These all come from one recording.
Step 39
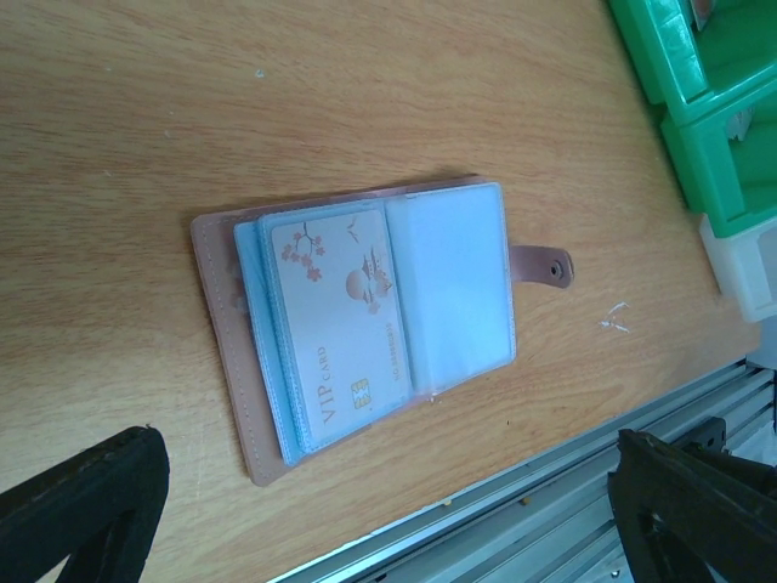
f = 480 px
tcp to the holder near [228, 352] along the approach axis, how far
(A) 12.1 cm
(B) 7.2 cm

B

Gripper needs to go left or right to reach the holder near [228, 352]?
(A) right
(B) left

B

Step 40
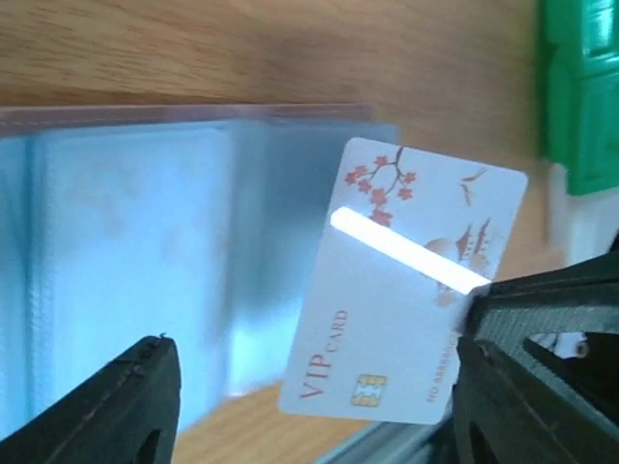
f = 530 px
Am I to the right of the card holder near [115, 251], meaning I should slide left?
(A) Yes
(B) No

A

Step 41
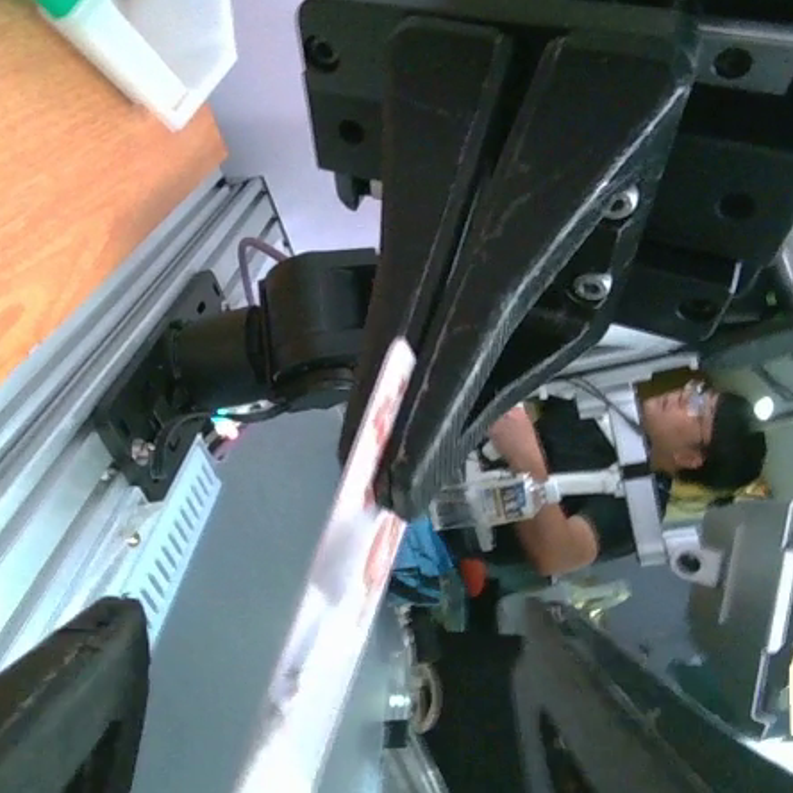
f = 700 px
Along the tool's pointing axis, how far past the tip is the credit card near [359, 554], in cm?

0.6 cm

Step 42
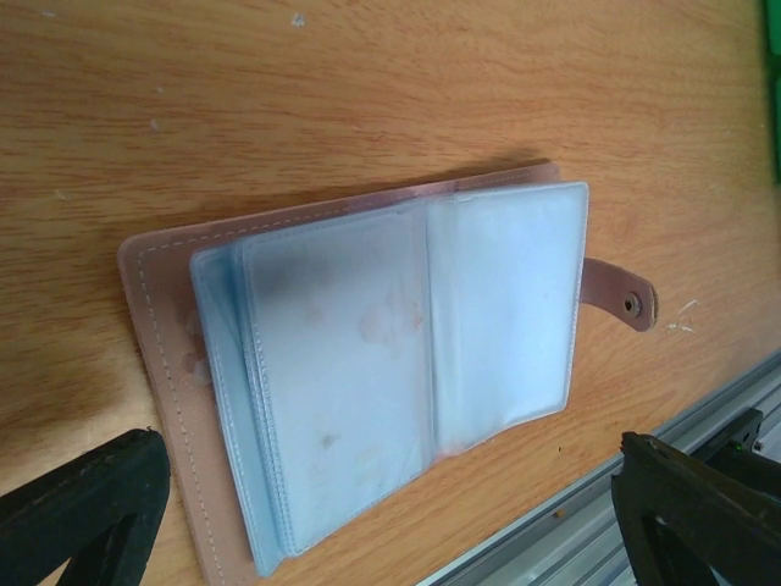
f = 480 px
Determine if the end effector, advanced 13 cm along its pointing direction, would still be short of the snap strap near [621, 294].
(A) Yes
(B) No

B

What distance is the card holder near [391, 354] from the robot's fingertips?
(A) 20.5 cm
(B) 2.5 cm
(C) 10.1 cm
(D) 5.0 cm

D

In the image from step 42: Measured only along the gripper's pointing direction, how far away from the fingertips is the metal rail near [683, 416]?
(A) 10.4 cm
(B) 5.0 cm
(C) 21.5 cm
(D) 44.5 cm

C

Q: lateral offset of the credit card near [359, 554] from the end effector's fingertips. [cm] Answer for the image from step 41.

right by 0.4 cm

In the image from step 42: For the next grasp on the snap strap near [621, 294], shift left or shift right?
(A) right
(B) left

A

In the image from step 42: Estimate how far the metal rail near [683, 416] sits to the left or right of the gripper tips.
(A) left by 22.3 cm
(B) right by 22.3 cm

B

